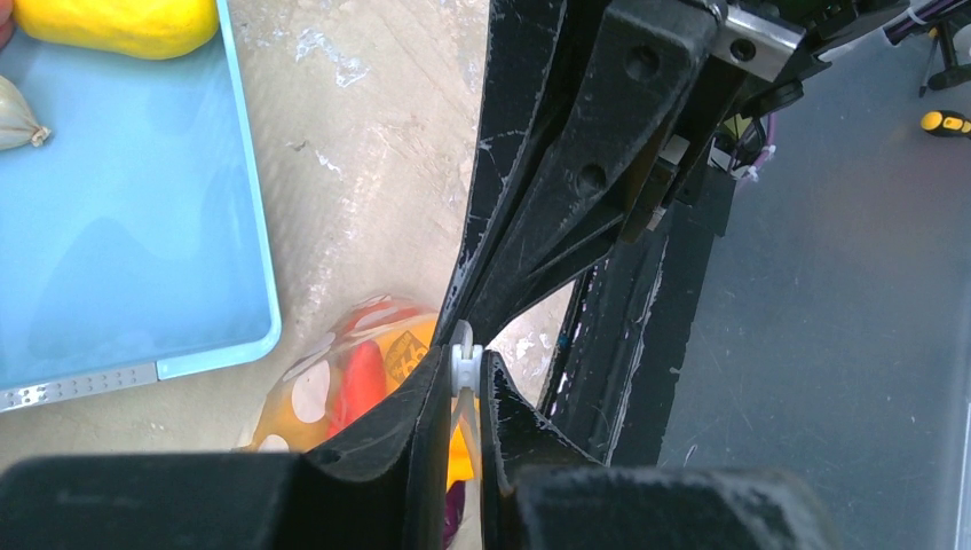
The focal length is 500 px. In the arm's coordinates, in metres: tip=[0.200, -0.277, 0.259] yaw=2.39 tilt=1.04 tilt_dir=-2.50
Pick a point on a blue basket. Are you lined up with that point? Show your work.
Blue basket: at (140, 289)
Where the gripper would land if it went straight down: (391, 362)
Gap right in the picture ≈ -0.172 m
Gap up in the picture ≈ 0.048 m
Picture right, in the arm's axes = (cos(yaw), sin(yaw)) = (cos(2.39), sin(2.39)) = (-0.731, 0.683)
Picture up, in the arm's axes = (-sin(yaw), cos(yaw)) = (-0.683, -0.731)
Move = gap right * picture right + gap up * picture up = -0.172 * (-0.731, 0.683) + 0.048 * (-0.683, -0.731) = (0.093, -0.153) m
New position = tip + move = (0.200, -0.277) + (0.093, -0.153) = (0.293, -0.430) m
Distance to move = sqrt(0.093^2 + (-0.153)^2) = 0.179 m
Lined up (within 0.02 m)? 0.179 >= 0.02, so no
